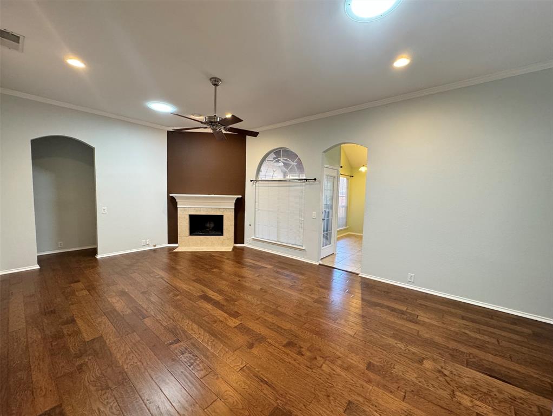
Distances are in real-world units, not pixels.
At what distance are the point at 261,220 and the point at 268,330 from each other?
11.6ft

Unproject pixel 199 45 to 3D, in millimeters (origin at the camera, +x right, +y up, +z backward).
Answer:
(-854, 1802, -2340)

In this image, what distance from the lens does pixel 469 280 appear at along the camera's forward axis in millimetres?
3059

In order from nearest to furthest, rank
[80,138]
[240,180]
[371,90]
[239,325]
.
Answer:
[239,325]
[371,90]
[80,138]
[240,180]

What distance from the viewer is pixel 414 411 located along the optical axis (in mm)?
1509

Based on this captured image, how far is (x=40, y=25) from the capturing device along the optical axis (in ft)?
6.92

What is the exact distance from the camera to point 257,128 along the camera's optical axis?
5457 millimetres

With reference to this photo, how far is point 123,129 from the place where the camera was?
4.86 metres

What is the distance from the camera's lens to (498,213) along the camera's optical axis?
9.38ft

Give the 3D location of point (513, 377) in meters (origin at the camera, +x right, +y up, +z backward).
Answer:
(2.05, -1.47, -1.82)

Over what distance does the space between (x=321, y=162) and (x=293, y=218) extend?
143cm

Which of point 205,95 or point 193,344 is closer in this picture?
point 193,344

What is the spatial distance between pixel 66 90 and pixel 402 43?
502cm

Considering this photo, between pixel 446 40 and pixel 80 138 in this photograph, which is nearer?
pixel 446 40

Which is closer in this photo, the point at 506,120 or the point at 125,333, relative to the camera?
the point at 125,333

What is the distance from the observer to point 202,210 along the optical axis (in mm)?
5676

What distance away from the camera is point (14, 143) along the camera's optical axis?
3615mm

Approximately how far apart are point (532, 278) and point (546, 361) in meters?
1.11

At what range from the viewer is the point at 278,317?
2.62m

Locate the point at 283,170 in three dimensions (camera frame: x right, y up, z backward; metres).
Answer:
(0.18, 0.95, -5.31)

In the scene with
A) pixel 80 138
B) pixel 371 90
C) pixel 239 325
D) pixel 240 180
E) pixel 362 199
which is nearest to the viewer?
pixel 239 325

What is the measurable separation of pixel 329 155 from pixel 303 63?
2.49 m

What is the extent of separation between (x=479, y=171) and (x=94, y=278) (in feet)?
20.4
